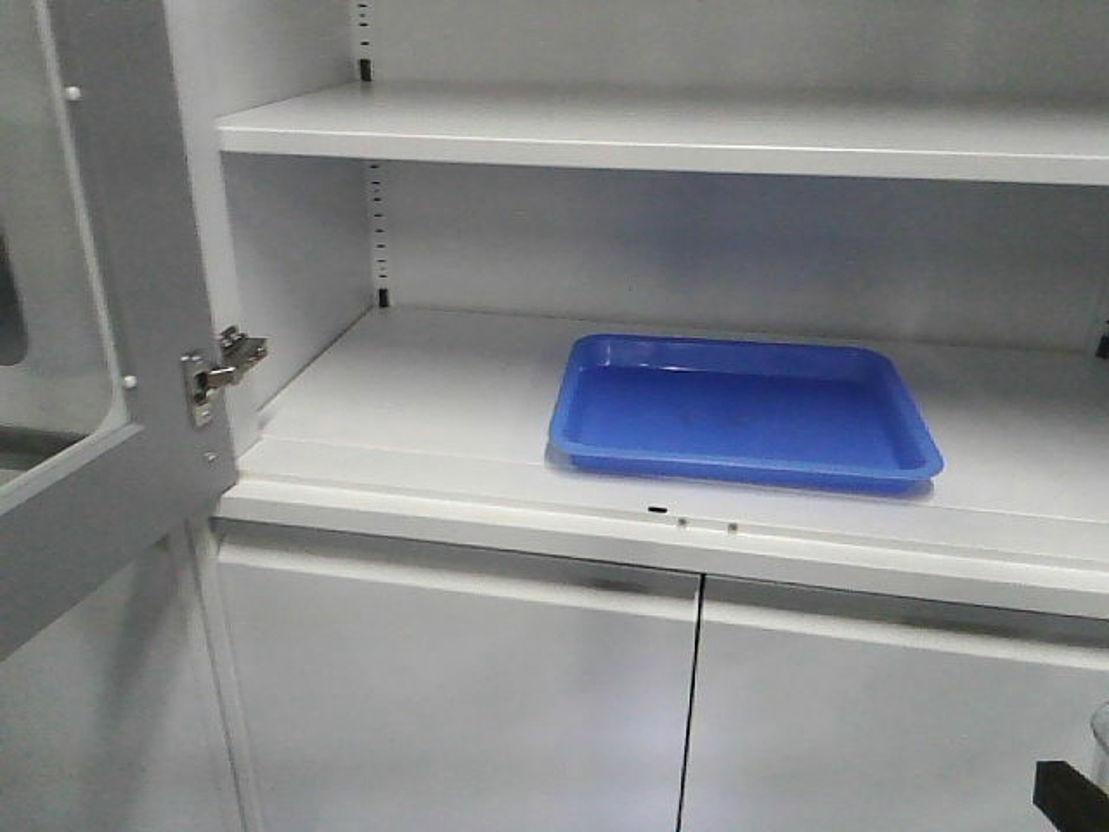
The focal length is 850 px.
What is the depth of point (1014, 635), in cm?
66.3
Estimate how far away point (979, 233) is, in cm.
95.7
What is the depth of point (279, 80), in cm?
82.7
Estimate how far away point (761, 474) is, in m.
0.731
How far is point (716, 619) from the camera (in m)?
0.705
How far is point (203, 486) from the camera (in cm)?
69.6
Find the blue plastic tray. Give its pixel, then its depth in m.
(849, 411), 0.841 m
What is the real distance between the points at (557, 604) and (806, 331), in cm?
51.1
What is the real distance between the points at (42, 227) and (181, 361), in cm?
16.0
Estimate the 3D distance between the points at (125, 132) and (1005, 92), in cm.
84.0
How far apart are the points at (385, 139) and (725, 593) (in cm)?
45.9
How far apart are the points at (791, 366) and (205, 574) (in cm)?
62.9
